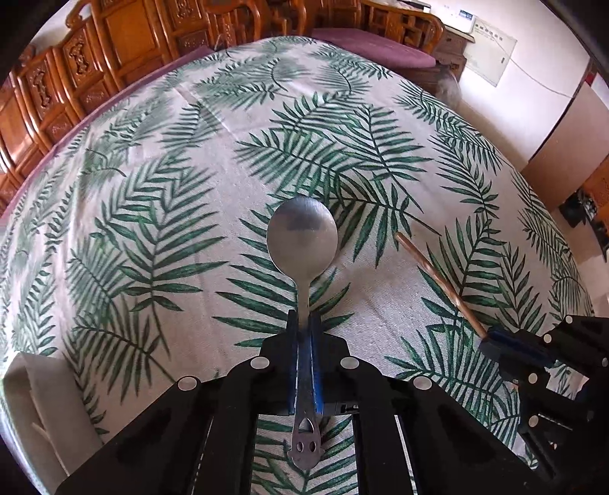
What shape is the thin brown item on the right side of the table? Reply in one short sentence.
It is long, thin and straight, like a stick.

Tell me the distance from the viewpoint to the spot at (339, 307). I need it in centimetres.
Maybe 13.6cm.

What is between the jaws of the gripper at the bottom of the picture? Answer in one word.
Spoon

Would you say the spoon seen at (302, 235) sits under 6cm away from the camera?
no

Please report the distance between the lens and the leaf-print tablecloth seen at (152, 235). I need it in centimetres.
Estimated at 15.4cm.

am i right that the spot at (236, 372) is further from camera than the spot at (428, 321)
no

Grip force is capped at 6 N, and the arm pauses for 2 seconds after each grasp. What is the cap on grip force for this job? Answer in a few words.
6 N

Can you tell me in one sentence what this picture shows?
A black gripper is at a metal spoon over a table covered with a white cloth printed with green leaves, with carved wooden seating in the background.

